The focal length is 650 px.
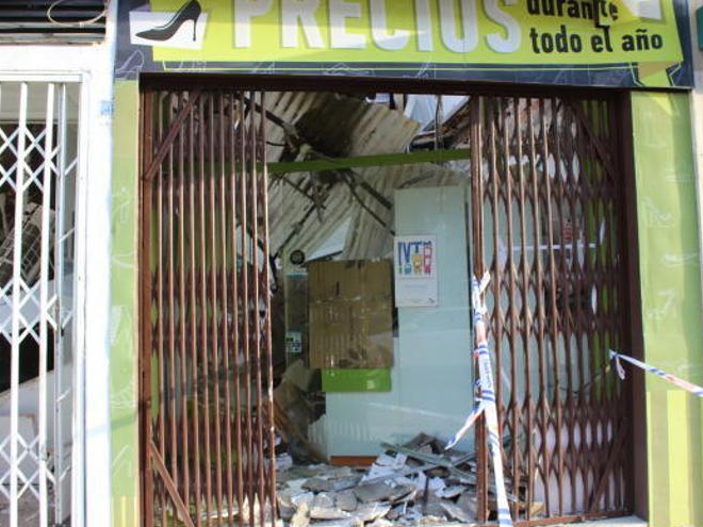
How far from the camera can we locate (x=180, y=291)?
4158 millimetres

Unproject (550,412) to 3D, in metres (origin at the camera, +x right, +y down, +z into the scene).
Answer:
(1.38, 1.04, 4.49)

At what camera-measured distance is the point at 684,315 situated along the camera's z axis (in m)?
4.44

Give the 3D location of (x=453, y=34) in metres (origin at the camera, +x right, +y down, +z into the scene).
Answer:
(0.68, -1.53, 4.32)

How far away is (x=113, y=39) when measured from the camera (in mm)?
4106

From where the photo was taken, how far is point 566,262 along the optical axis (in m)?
4.56

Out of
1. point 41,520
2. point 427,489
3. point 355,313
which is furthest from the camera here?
point 355,313

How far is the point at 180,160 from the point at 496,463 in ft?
8.86

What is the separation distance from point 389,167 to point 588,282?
257 cm

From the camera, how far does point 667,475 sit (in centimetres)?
437

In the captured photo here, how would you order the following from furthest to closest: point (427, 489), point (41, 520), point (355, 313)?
point (355, 313) > point (427, 489) > point (41, 520)

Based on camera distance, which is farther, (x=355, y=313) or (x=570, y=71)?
(x=355, y=313)

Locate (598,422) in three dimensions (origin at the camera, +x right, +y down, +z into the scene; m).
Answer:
(1.73, 1.11, 4.53)

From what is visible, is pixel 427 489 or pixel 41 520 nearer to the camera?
pixel 41 520

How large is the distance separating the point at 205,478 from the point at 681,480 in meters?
3.19

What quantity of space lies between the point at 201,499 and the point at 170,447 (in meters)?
0.40

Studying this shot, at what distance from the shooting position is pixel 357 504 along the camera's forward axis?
4.74 metres

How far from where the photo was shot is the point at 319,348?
247 inches

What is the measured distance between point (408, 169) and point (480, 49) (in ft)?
7.23

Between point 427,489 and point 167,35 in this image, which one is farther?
point 427,489

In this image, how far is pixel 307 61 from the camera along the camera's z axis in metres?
4.16

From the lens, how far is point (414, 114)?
6.75 m

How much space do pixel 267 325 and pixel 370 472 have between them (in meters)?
2.01
